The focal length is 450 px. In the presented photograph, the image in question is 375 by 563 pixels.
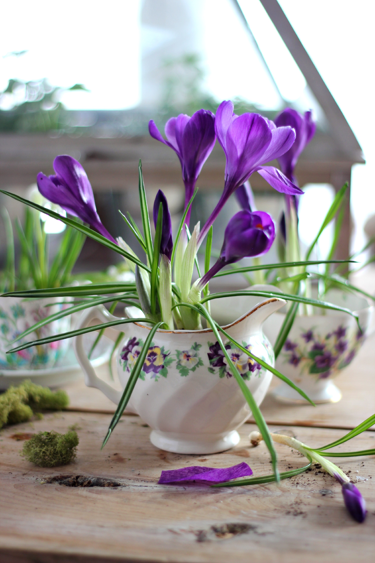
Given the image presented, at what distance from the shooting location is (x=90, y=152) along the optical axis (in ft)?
3.30

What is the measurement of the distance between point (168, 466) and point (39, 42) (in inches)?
40.3

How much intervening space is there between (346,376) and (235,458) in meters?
0.28

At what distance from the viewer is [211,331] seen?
34cm

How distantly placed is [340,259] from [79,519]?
25.8 inches

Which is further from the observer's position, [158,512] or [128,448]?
[128,448]

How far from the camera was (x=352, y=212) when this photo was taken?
0.95 m

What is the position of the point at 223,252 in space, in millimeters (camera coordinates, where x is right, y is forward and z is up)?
(26, 327, 21)

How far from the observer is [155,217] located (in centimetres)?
35

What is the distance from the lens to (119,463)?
358 millimetres

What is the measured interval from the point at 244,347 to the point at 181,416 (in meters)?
0.07

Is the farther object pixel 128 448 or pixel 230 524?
pixel 128 448

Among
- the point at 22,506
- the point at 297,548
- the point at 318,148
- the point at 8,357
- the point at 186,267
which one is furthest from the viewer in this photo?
the point at 318,148

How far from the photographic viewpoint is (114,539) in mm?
255

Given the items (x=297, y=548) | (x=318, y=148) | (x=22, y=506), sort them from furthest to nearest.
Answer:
(x=318, y=148)
(x=22, y=506)
(x=297, y=548)

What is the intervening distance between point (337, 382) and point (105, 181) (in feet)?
2.13

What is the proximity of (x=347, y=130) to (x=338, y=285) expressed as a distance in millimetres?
426

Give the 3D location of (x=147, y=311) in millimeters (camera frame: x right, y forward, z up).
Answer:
(-31, 359, -24)

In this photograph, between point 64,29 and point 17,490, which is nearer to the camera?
point 17,490

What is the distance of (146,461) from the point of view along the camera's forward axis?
0.36 metres

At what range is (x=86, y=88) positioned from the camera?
103 centimetres

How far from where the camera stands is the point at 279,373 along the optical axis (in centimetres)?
31

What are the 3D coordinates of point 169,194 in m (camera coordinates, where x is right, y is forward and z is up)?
(-0.04, 1.02, 0.20)
